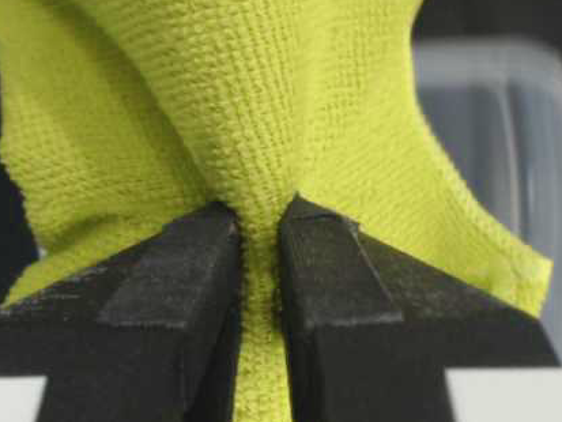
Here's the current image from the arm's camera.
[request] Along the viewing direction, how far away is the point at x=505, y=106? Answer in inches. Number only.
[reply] 14.9
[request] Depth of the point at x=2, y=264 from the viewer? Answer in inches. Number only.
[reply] 15.6
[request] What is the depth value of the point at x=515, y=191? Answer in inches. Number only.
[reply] 15.4
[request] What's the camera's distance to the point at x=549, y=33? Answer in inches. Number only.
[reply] 14.3
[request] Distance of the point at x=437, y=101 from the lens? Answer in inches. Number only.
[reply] 15.1
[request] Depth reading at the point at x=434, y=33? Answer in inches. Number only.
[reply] 14.4
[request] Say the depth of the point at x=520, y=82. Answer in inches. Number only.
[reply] 14.5
